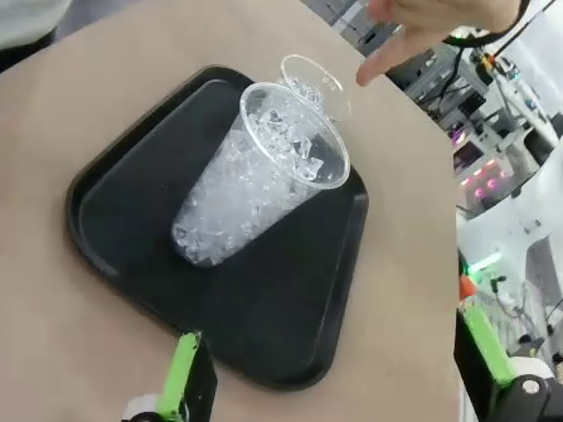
For the log: distance between the point at column 203, row 61 and the point at column 174, row 139? Report lengths in mm.
About 157 mm apart.
How far is the point at column 335, row 389 from me, looking through this camera? Report lengths in mm.
It's about 397 mm away.
Depth estimate for the point at column 352, row 261, please. Report lengths in mm.
Maybe 493 mm.
Checking: how far is the point at column 198, row 30 from my camera right now? Report lengths in mm.
Estimated at 580 mm.
For this image, is the camera closer to the point at column 544, row 330 or not, when compared with the point at column 146, row 30? (Y/N)
N
